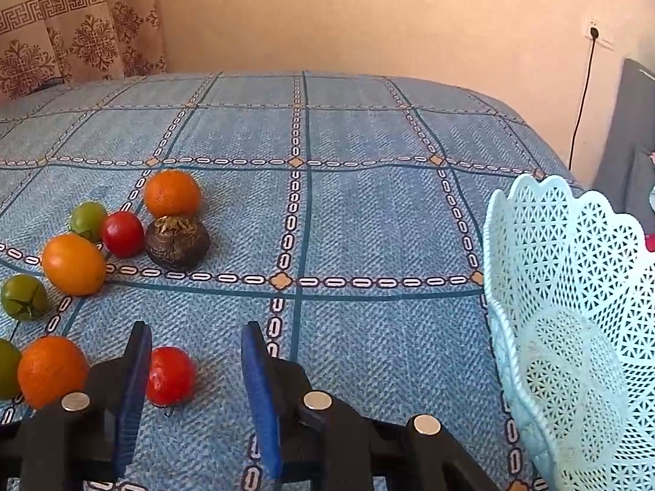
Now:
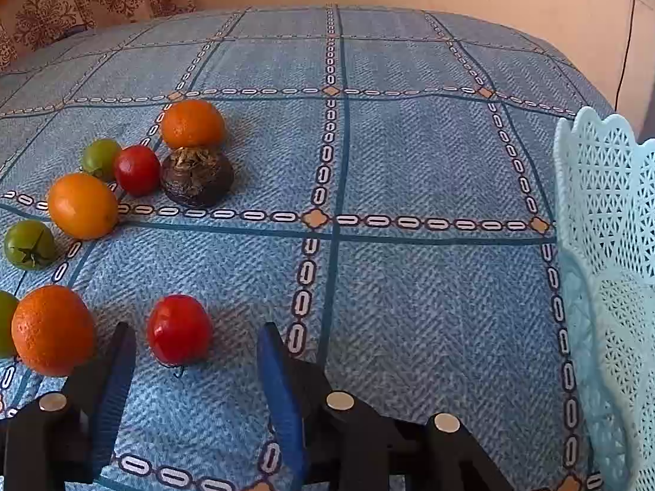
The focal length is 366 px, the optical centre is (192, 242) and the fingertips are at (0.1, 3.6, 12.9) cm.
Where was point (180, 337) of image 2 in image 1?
[171, 381]
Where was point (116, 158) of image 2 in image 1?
[103, 222]
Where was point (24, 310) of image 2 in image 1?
[32, 353]
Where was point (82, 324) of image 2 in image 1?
[81, 369]
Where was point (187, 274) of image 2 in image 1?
[171, 329]
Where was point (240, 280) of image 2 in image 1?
[218, 334]
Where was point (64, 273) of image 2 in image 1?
[57, 325]
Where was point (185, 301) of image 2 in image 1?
[173, 351]
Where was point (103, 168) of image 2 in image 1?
[91, 230]
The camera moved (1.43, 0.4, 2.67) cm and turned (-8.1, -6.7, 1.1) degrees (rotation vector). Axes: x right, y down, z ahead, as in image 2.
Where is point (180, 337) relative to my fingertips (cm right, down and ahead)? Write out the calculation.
In image 1: (171, 381)
Lens distortion: small
Without the rotation = (171, 381) rotated by (8.1, 6.7, -1.1) degrees = (216, 324)
Parallax in x = 216 − 180 = 36 px
Pixels from centre = 216 − 192 = 24 px
Depth = (focal length × move right − pixels from centre × move ahead) / parallax = (366 × 1.43 − 24 × 2.67) / 36 = (523.38 − 64.08) / 36 = 459.3 / 36 = 12.8 cm
Right of the camera = (x − centre x) × depth / focal length = (180 − 192) × 12.8 / 366 = -0.4 cm
Down from the camera = (y − centre y) × depth / focal length = (337 − 242) × 12.8 / 366 = 3.3 cm
From the fingertips = (right, down, depth) − fingertips = (-0.4, 3.3, 12.8) − (0.1, 3.6, 12.9) = (-0.5, -0.3, -0.1) cm
Is that point where the fingertips would close? yes
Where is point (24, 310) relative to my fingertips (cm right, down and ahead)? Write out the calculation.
In image 1: (32, 353)
Lens distortion: large, but it mostly cancels out here
Without the rotation = (32, 353) rotated by (8.1, 6.7, -1.1) degrees = (86, 297)
Parallax in x = 86 − 24 = 62 px
Pixels from centre = 86 − 192 = -106 px
Depth = (focal length × move right − pixels from centre × move ahead) / parallax = (366 × 1.43 − (-106) × 2.67) / 62 = (523.38 − (-283.02)) / 62 = 806.4 / 62 = 13.0 cm
Right of the camera ≈ -6.5 cm
Down from the camera ≈ 2.6 cm
From the fingertips = (right, down, depth) − fingertips = (-6.5, 2.6, 13.0) − (0.1, 3.6, 12.9) = (-6.6, -1.0, 0.1) cm
Is that point where the fingertips would close? no
